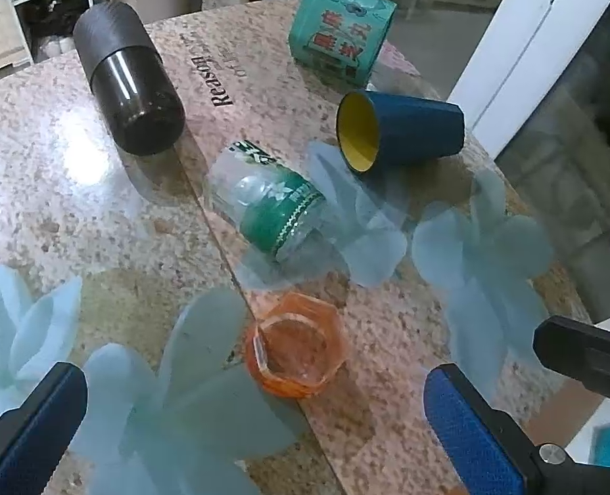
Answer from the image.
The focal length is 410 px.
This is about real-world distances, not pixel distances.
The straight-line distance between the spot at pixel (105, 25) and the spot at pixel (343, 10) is 23.5 centimeters.
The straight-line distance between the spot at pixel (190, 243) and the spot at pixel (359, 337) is 15.4 centimeters.
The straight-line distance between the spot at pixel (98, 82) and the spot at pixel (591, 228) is 153.1 centimeters.
